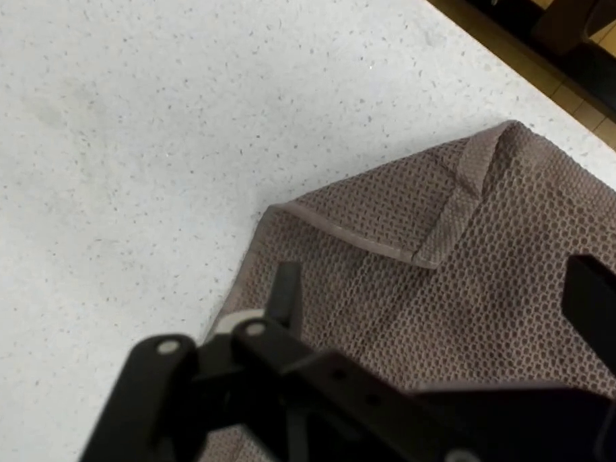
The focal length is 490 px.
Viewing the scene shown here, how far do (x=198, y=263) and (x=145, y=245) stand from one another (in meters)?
0.043

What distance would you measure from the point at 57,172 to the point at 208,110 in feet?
0.424

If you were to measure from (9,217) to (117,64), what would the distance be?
0.150m

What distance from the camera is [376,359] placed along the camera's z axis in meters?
0.333

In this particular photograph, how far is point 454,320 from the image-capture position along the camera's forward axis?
313mm

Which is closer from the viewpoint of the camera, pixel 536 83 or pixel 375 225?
pixel 375 225

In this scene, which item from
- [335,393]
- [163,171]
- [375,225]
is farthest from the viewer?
[163,171]

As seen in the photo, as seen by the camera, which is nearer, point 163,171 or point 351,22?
point 351,22

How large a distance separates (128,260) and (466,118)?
257 mm

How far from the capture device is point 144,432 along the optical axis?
0.275 feet

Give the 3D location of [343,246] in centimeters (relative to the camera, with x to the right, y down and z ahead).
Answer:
(2.3, 1.0, 32.1)

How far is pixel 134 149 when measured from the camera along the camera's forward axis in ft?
1.161

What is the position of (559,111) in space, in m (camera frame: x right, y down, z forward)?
(0.146, -0.069, 0.275)

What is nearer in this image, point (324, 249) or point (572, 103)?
point (324, 249)

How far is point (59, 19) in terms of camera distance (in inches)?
13.82

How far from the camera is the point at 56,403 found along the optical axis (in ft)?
1.355

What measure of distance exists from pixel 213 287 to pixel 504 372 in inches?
8.08

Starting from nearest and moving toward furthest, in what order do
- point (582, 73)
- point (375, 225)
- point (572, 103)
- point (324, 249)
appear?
point (375, 225), point (324, 249), point (582, 73), point (572, 103)

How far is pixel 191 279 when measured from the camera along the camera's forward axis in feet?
1.181

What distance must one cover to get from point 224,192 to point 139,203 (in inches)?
2.62

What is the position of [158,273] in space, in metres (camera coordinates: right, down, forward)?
(-0.108, 0.030, 0.366)

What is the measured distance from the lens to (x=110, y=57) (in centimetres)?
34.6

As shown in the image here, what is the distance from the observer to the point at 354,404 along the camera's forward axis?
0.082 m
